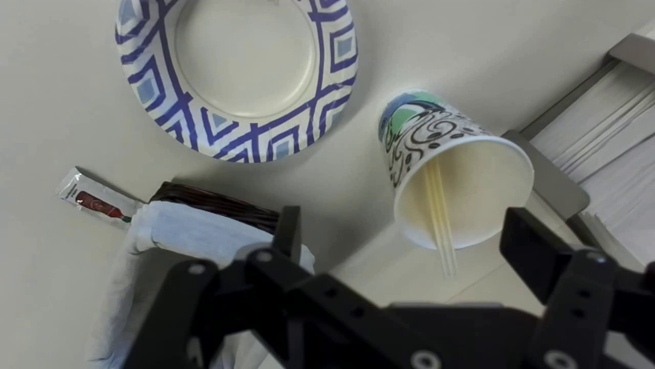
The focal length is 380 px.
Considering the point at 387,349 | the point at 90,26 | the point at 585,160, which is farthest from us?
the point at 585,160

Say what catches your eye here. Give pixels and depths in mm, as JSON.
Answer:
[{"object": "blue-patterned paper bowl", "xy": [245, 57], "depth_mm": 275}, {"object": "napkin holder", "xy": [552, 176], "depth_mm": 290}]

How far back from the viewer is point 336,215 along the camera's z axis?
0.38 m

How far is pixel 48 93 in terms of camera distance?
273mm

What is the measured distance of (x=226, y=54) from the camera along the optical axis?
0.27 meters

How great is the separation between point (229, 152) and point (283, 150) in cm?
4.0

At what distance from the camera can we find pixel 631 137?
10.84 inches

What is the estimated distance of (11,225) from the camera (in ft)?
1.10

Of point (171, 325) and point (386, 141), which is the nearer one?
point (171, 325)

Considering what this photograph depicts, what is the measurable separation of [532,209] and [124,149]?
33.6cm

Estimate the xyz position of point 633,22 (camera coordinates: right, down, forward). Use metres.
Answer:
(0.242, -0.130, 0.299)

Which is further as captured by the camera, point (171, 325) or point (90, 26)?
point (90, 26)

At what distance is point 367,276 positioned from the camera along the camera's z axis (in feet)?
1.44

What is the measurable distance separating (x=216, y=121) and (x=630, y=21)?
1.101 feet

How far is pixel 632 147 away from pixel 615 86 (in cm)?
6.3

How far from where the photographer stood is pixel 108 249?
366 millimetres

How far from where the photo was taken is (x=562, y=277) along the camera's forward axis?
98 millimetres

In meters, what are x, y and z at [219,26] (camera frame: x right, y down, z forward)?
(-0.076, -0.110, 0.261)
